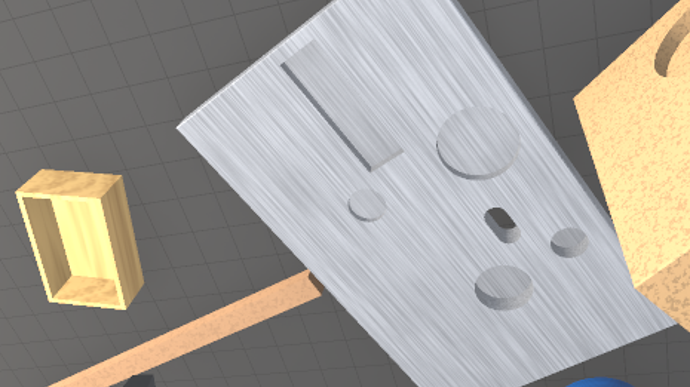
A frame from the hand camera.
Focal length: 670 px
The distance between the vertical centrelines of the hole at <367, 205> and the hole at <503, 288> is 0.08 m.
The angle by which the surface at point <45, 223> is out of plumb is 0 deg.
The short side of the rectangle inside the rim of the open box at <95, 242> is 0.04 m.
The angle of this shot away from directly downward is 32 deg.
